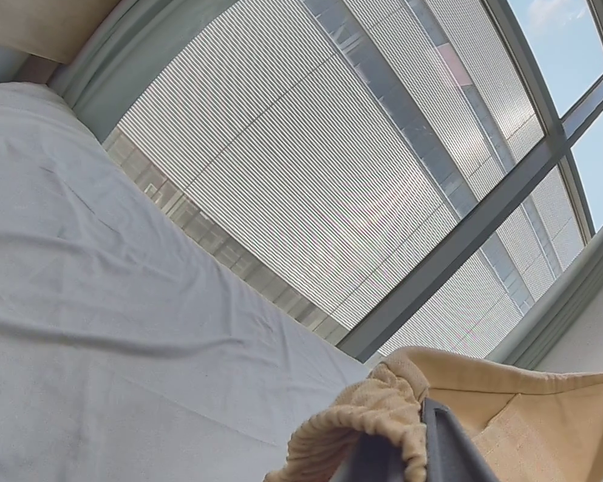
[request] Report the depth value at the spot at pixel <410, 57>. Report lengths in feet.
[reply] 3.8 ft
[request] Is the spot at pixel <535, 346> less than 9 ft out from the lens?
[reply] yes
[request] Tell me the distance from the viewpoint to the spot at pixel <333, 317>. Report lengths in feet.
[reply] 4.9 ft
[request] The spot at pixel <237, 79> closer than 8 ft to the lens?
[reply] yes
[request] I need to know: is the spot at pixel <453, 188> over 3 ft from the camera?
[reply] yes
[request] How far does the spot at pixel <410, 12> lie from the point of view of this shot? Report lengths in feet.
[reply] 3.6 ft
